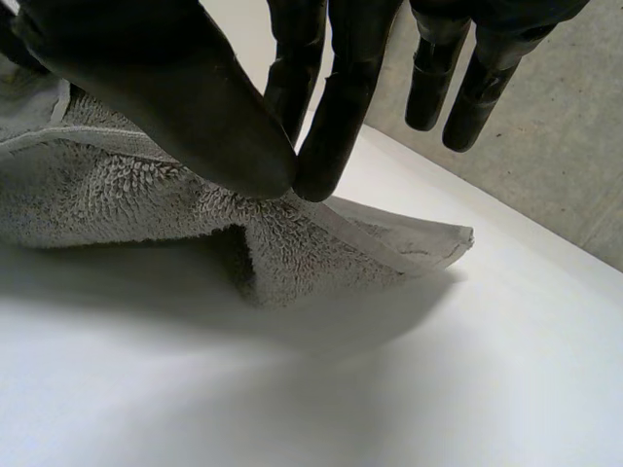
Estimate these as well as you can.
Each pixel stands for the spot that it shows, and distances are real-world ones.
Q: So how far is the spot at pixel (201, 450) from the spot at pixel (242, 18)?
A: Around 72.3 centimeters.
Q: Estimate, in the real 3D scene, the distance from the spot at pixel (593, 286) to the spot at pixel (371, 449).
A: Around 41.0 centimeters.
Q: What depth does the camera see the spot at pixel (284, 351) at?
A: Around 19.4 centimeters.
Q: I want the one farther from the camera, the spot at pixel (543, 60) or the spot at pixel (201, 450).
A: The spot at pixel (543, 60).
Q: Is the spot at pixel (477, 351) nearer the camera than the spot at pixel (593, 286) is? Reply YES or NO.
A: YES.
